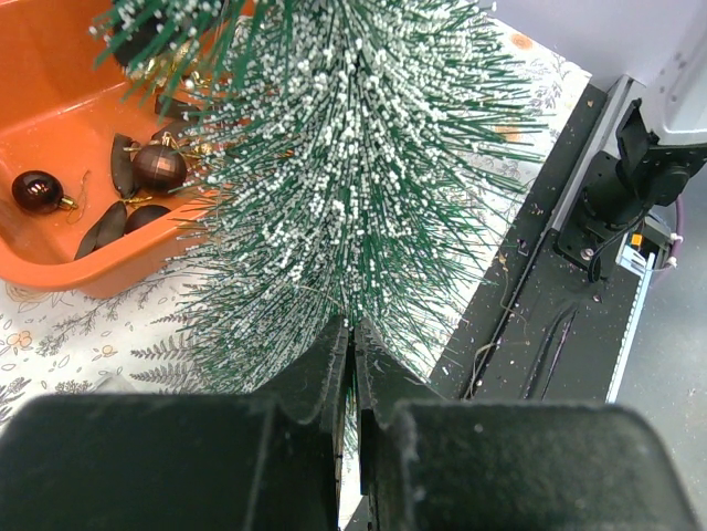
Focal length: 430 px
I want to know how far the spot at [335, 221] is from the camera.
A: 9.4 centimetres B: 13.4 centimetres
B
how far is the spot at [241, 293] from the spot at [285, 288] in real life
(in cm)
1.8 centimetres
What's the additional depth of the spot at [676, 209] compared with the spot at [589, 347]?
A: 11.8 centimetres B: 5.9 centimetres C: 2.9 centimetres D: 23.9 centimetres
A
